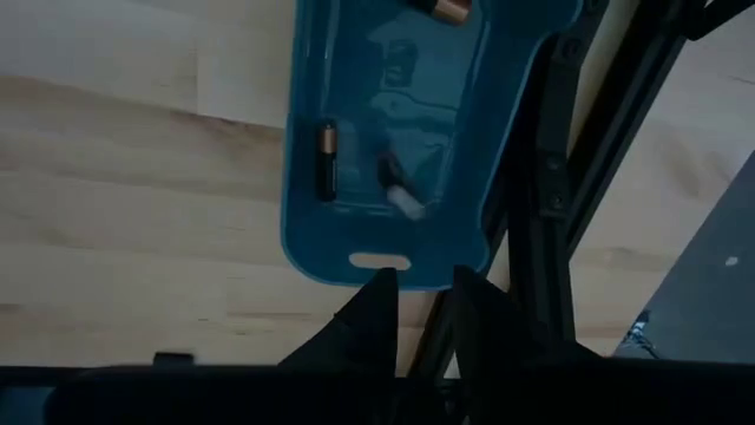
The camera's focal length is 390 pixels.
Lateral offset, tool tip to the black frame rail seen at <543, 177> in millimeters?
right: 65
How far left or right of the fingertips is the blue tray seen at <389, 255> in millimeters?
left: 6
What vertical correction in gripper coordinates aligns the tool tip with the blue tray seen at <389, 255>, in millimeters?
down: 39
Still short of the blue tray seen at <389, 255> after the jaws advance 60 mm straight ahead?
yes
